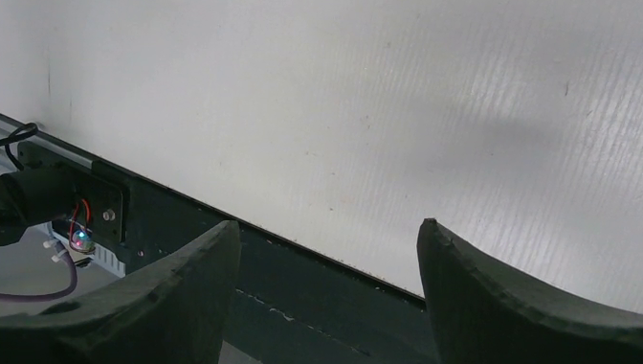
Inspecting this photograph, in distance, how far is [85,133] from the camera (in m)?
0.470

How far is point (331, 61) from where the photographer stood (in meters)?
0.309

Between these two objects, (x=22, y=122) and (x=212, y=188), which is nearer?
(x=212, y=188)

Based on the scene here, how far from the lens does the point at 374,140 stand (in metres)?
0.305

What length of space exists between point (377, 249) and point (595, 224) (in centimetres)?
14.8

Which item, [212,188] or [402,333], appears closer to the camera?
[402,333]

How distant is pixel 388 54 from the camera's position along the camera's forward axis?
287 mm

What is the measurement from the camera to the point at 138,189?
44.6 centimetres

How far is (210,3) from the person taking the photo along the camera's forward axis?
1.150ft

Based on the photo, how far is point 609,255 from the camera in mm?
246

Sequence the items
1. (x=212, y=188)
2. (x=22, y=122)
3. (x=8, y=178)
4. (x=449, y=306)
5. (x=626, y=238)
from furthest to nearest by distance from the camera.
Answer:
(x=22, y=122) → (x=8, y=178) → (x=212, y=188) → (x=626, y=238) → (x=449, y=306)

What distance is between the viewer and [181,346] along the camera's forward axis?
0.300 feet

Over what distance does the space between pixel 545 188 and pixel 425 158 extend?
7.9cm

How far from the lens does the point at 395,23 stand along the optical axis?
28.1 cm

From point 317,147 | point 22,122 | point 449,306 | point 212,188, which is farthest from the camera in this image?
point 22,122

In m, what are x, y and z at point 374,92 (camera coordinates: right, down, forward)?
(0.039, -0.065, 0.298)

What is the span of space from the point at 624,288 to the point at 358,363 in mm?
207

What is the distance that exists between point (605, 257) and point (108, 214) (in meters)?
0.461

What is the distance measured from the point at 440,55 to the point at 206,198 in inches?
9.83

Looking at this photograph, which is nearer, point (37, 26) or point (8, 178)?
point (8, 178)

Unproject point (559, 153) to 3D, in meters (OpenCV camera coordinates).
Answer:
(0.147, -0.017, 0.249)

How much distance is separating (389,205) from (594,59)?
15.8 centimetres

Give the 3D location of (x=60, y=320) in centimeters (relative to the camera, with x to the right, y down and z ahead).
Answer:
(-3.9, 2.0, 6.2)
